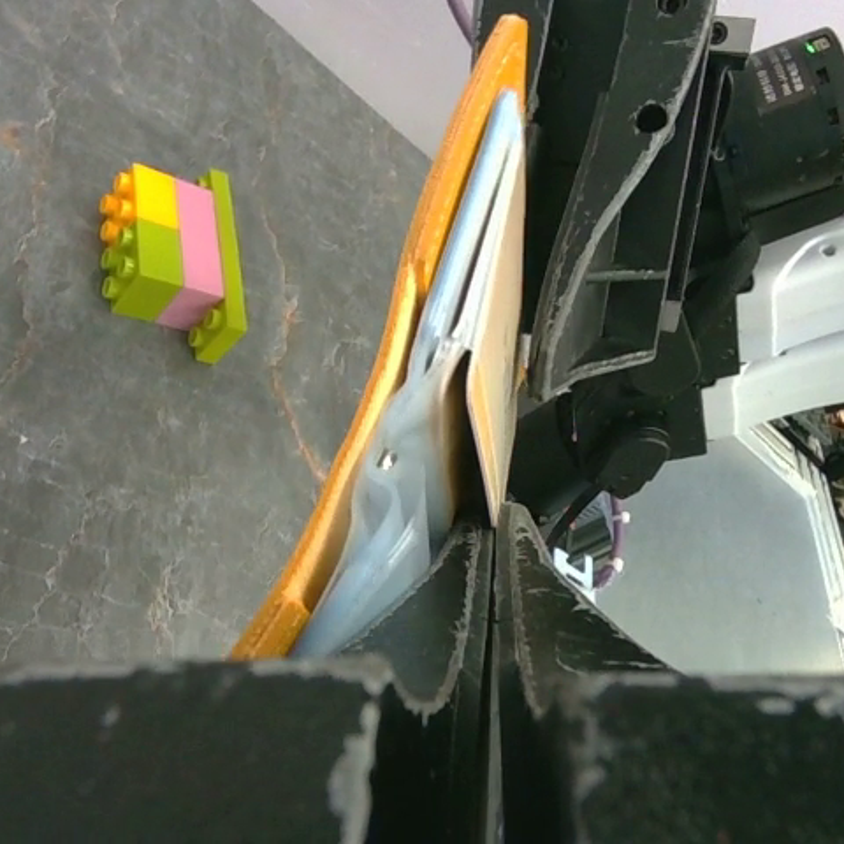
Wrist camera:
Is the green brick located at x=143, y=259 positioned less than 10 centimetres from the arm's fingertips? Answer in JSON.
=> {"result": false}
